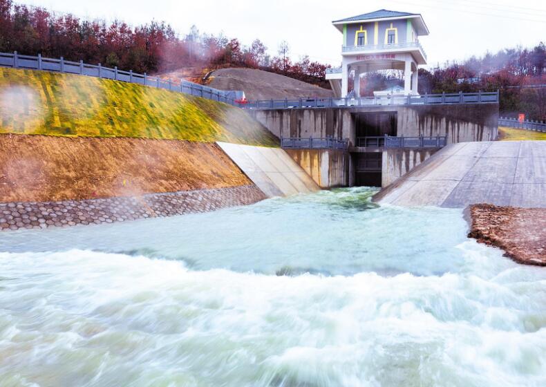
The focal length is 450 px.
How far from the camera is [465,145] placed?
92.0 feet

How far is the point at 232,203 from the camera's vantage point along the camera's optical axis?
23.6 meters

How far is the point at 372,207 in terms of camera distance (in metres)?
22.9

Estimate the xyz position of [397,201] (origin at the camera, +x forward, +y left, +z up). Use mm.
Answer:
(23234, -6475, -413)

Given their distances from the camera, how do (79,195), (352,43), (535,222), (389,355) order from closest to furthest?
(389,355)
(535,222)
(79,195)
(352,43)

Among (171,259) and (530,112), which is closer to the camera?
(171,259)

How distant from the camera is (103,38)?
3014 inches

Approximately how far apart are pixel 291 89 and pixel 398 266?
6241 cm

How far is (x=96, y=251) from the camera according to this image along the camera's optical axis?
43.5 feet

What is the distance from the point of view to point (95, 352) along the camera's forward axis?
22.3ft

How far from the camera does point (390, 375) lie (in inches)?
241

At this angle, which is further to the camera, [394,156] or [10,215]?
[394,156]

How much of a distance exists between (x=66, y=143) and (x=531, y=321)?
19538 millimetres

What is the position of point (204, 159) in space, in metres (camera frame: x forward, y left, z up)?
(25.92, 3.98, 1.94)

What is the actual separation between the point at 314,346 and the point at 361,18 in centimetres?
4402

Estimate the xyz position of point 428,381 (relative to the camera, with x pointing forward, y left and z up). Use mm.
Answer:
(5945, -2061, -2501)

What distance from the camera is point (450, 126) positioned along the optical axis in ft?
114

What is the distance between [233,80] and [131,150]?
147 feet

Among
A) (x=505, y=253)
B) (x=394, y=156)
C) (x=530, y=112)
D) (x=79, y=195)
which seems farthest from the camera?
(x=530, y=112)

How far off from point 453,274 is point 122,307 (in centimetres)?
739

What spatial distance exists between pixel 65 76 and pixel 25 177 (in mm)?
11979

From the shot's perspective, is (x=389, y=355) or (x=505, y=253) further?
(x=505, y=253)

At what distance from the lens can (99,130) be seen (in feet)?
76.4
